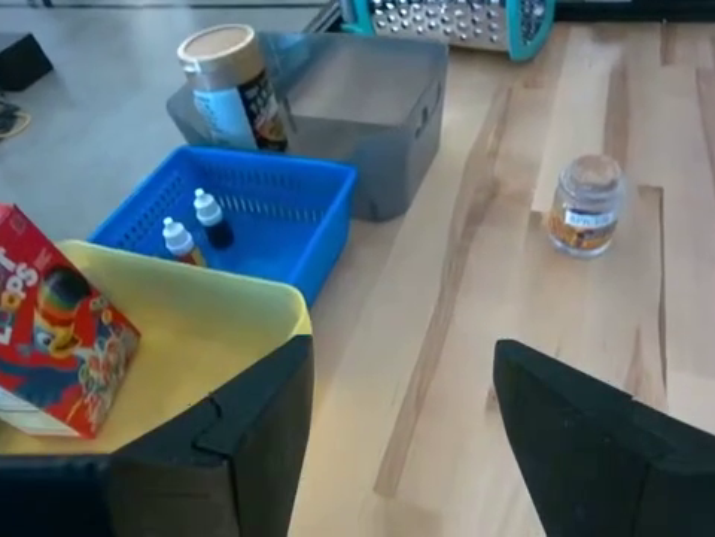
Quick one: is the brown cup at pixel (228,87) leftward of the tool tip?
yes
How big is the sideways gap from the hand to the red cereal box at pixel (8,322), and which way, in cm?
left: 17.8 cm
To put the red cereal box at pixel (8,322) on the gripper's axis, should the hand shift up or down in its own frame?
down
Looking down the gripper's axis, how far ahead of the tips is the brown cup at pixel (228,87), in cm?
27.3 cm
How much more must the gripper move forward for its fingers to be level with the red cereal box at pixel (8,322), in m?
0.108 m
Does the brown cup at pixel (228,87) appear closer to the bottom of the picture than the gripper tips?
no
